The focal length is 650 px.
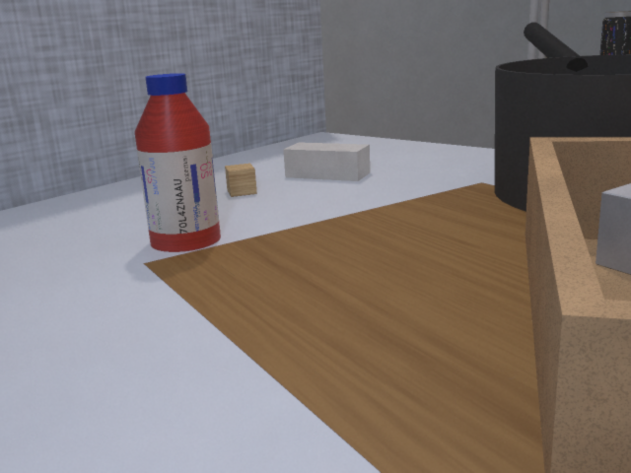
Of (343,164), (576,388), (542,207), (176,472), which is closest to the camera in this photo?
(576,388)

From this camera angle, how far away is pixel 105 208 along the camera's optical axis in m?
0.641

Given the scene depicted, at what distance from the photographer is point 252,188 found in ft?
2.162

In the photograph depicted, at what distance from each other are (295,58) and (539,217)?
655mm

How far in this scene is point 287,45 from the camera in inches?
35.77

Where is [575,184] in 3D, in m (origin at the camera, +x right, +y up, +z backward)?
(0.185, 0.037, -0.466)

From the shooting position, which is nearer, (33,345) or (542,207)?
(542,207)

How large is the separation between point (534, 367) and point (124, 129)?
56.4 cm

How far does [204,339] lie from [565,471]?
20.7cm

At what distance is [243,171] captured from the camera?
2.137 feet

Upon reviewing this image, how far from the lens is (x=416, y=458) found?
25.8 centimetres

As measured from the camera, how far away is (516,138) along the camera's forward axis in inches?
21.65

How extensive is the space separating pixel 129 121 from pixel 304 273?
391mm

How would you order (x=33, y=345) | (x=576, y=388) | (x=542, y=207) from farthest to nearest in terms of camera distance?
(x=33, y=345)
(x=542, y=207)
(x=576, y=388)

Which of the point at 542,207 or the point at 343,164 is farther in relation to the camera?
the point at 343,164

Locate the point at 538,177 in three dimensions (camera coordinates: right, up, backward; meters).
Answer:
(0.125, 0.033, -0.367)

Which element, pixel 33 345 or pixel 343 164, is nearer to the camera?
pixel 33 345

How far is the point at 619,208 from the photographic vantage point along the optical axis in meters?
0.406

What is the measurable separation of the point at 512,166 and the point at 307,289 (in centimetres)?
24.2

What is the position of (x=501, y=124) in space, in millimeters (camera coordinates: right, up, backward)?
(163, 98, -572)

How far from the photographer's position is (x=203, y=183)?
1.645ft

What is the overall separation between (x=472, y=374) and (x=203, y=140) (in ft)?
0.916

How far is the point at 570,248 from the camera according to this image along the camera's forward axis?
0.850 feet
